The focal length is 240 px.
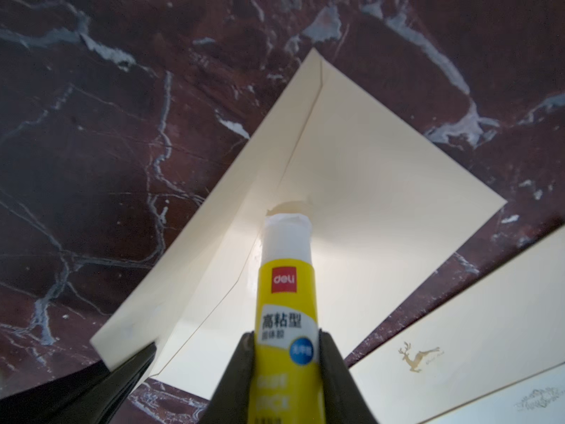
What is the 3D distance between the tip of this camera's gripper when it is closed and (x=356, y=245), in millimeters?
59

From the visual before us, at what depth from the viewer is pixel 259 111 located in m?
0.100

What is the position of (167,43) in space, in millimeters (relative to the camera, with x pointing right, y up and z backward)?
(-44, 60, -90)

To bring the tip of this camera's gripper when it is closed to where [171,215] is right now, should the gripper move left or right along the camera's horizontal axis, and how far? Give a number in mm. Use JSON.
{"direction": "left", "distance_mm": 58}

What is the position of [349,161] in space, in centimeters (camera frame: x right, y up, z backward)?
(3.1, 2.2, -10.8)

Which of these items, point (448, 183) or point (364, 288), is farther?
point (364, 288)

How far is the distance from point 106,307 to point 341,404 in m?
0.152

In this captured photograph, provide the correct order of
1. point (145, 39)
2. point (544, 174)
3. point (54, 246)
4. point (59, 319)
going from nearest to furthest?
point (145, 39) < point (544, 174) < point (54, 246) < point (59, 319)

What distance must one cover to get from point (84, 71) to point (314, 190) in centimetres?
10.5

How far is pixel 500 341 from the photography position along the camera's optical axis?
0.156 m

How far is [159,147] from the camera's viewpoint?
0.107 metres

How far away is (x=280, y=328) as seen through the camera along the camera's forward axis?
3.26 inches

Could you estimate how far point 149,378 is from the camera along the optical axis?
7.05 inches

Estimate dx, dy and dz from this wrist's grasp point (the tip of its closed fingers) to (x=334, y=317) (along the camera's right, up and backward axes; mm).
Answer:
(31, -12, -54)

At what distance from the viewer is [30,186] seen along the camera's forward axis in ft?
0.378

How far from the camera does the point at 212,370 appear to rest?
0.568 feet

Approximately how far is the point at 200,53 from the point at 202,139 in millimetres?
31

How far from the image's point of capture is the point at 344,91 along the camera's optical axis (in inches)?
3.78

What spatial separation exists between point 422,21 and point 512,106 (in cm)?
5.2

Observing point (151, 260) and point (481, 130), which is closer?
point (481, 130)

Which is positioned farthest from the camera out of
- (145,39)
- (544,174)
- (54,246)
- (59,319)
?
(59,319)

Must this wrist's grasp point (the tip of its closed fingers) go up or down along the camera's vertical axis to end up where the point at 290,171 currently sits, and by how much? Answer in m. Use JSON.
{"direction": "up", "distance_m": 0.067}

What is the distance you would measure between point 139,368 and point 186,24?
0.153 metres

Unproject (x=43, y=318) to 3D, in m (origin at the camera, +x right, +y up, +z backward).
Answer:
(-0.151, -0.063, -0.153)

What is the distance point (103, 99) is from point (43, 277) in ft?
0.358

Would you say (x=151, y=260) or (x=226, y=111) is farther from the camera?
(x=151, y=260)

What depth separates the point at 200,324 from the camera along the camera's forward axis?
0.153 metres
